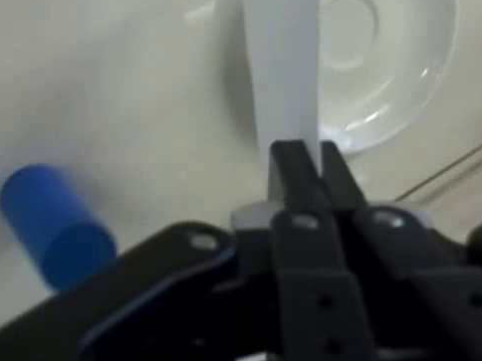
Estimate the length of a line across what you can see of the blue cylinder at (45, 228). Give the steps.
Actual span ≈ 2.8 cm
Endpoints: (21, 244), (85, 203)
Span in pixels = √((85 − 21)² + (244 − 203)²) = 76 px
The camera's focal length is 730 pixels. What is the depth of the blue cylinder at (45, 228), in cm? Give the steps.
Depth = focal length × actual span / span in pixels = 730 × 2.8 / 76 = 26.9 cm
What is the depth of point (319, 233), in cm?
12.4
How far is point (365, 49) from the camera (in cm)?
36.0
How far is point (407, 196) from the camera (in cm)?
41.8
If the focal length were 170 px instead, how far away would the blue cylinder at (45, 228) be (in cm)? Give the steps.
Depth = focal length × actual span / span in pixels = 170 × 2.8 / 76 = 6.3 cm
